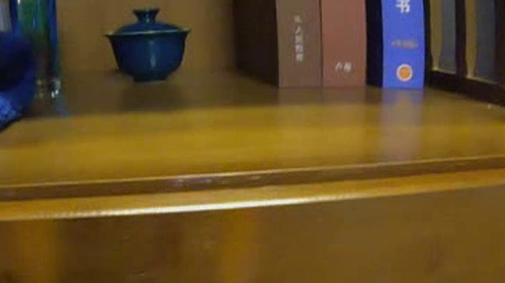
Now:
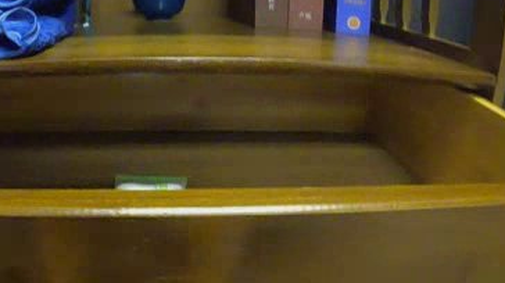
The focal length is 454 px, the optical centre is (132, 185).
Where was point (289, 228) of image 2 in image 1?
moved
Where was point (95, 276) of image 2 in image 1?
moved
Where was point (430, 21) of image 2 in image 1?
out of view
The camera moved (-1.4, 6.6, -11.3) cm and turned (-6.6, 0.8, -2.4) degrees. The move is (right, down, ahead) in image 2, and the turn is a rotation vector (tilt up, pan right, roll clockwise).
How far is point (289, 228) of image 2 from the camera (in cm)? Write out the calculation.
In image 1: it moved, so can't triangulate
Estimated depth ~ 12.6 cm
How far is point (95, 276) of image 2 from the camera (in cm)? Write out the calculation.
In image 1: it moved, so can't triangulate
Estimated depth ~ 13.6 cm
